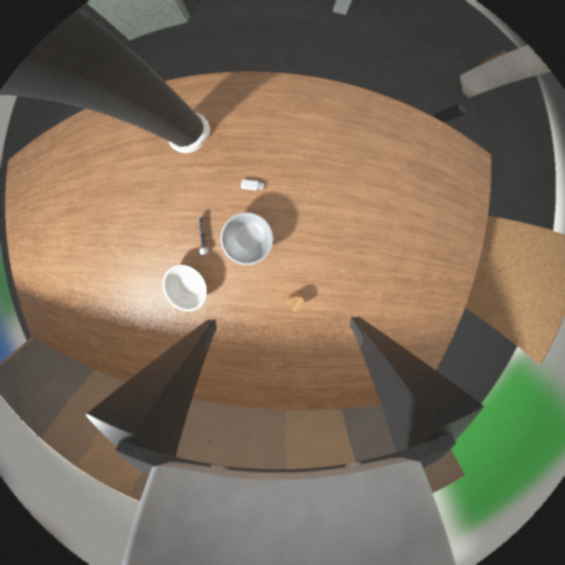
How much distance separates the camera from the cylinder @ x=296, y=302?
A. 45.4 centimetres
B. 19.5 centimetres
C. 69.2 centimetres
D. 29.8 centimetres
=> A
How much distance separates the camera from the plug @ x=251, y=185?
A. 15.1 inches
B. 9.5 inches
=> A
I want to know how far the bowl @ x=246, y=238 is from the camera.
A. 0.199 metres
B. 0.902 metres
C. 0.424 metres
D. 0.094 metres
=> C
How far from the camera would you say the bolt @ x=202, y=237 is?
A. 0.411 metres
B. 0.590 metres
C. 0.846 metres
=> A
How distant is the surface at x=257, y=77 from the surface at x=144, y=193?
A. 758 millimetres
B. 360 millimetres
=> B
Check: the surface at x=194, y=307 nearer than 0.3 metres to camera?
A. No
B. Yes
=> A
